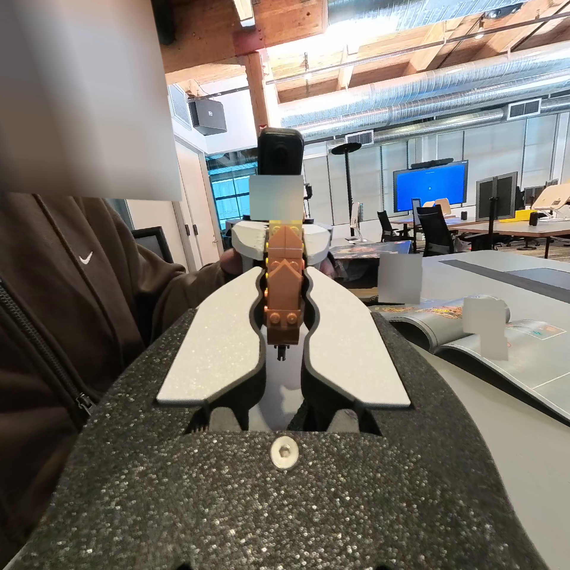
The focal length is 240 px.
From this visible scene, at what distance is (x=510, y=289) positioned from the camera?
440mm

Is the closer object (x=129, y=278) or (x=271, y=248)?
(x=271, y=248)

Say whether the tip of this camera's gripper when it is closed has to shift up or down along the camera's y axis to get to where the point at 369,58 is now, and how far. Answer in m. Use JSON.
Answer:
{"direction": "up", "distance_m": 3.173}

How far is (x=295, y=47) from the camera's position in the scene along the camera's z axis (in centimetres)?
280.8

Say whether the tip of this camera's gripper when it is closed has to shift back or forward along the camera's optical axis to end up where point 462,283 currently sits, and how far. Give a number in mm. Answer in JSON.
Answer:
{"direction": "forward", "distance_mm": 364}

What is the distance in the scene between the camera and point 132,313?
0.335 metres

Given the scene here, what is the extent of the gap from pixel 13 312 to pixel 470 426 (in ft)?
0.940

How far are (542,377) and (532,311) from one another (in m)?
0.198

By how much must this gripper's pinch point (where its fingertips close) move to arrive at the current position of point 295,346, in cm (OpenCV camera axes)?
(1.5, 9.9, 20.5)

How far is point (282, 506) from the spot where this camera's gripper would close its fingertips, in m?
0.112

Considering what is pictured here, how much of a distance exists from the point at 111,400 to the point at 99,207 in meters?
0.339

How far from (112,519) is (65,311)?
0.261 meters

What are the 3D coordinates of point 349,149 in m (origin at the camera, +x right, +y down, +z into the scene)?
(0.894, -1.881, 3.326)

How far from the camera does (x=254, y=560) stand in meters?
0.037

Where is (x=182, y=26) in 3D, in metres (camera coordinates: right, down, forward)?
(-1.127, -2.843, 2.627)

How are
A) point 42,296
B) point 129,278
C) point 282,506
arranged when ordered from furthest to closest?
point 129,278
point 42,296
point 282,506

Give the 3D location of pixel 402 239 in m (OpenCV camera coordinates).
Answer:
(2.138, -0.824, 4.354)

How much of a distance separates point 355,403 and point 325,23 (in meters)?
3.212

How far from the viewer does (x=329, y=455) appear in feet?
0.163

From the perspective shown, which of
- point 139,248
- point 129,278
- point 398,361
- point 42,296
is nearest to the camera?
point 398,361

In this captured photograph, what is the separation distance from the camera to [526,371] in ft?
0.708

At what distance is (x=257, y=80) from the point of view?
274.3 centimetres

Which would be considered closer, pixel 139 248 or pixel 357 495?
pixel 357 495

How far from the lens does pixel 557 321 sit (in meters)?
0.316

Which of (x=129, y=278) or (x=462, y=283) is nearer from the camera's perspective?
(x=129, y=278)

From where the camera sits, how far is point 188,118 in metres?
3.699

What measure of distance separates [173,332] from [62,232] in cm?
25.8
